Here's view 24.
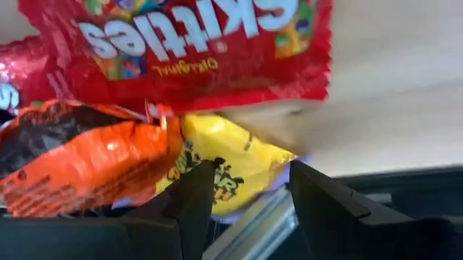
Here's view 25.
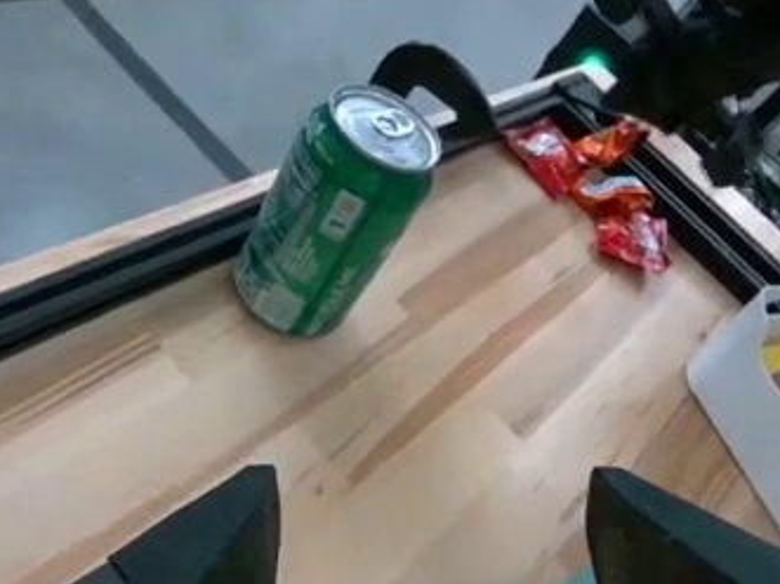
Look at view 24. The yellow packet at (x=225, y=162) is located 15 mm from the end effector's fingertips.
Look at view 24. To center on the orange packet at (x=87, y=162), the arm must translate left.
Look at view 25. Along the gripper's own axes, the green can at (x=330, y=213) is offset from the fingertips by 29 mm left, 7 mm up and 244 mm forward.
